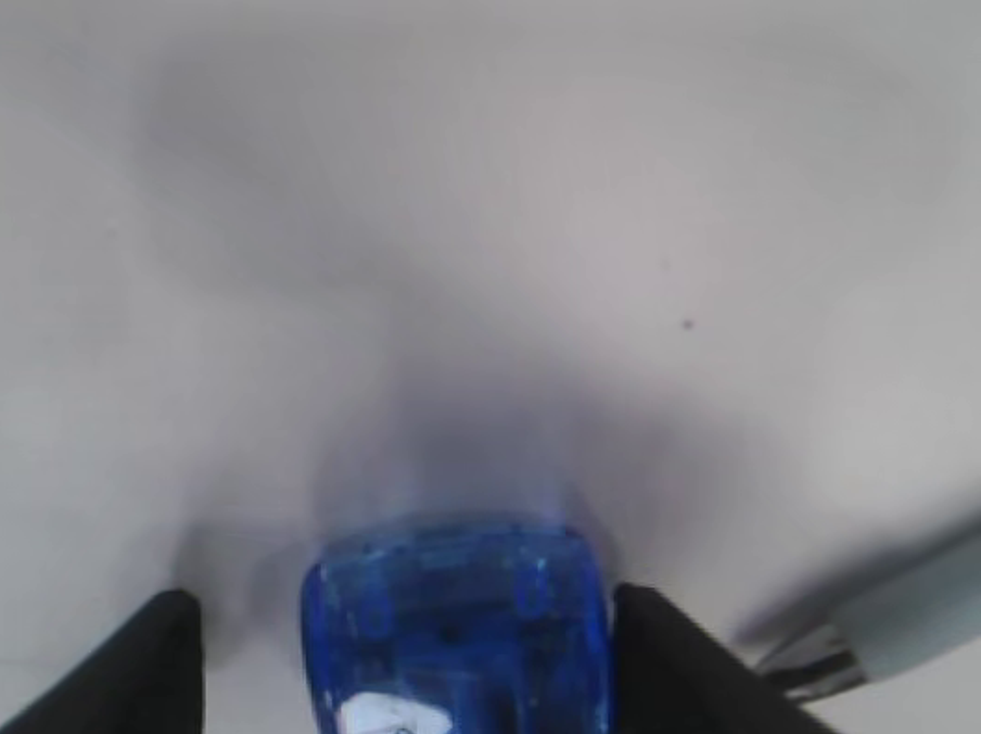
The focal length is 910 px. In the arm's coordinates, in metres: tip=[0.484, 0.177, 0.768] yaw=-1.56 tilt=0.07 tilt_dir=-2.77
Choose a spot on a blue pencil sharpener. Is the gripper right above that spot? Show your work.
Blue pencil sharpener: at (457, 675)
Going straight down, the gripper lands at: (406, 655)
Error right in the image ≈ 0.005 m
Error up in the image ≈ 0.008 m (as if seen from straight overhead; perspective puts the point's pixel below the landing spot)
Image right, in the arm's axes = (cos(yaw), sin(yaw)) = (cos(-1.56), sin(-1.56)) = (0.011, -1.000)
Image up, in the arm's axes = (-sin(yaw), cos(yaw)) = (1.000, 0.011)
Move = error right × image right + error up × image up = 0.005 × (0.011, -1.000) + 0.008 × (1.000, 0.011) = (0.008, -0.005) m
Goal = tip + move = (0.484, 0.177) + (0.008, -0.005) = (0.492, 0.172) m
Distance to move = √(0.008² + (-0.005)²) = 0.009 m
Lined up (within 0.02 m)? 0.009 < 0.02, so yes
